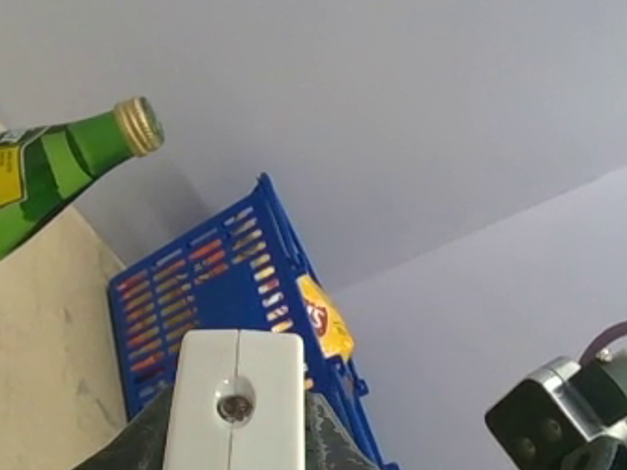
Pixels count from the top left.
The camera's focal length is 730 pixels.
Tell me the distance from the viewpoint to the spot at pixel (113, 246). Give it in centimetres. Digits only.
Answer:
85.1
How far away does the spot at pixel (68, 148) sit from the point where this was shot? Give it in centimetres. Digits only.
Answer:
35.5
Distance of the spot at pixel (427, 283) from the lens? Give it in centimetres. Digits only.
Answer:
101.3
Can you tell how far the spot at pixel (180, 375) is from the camera? Give it in centimetres. Digits only.
Answer:
11.2
How far is the spot at pixel (315, 360) from the spot at pixel (180, 375)? Give it in centimetres. Digits only.
Answer:
52.0
How far is the spot at pixel (236, 465) from me, looking through this camera? Give it in centimetres. Digits only.
Answer:
10.1
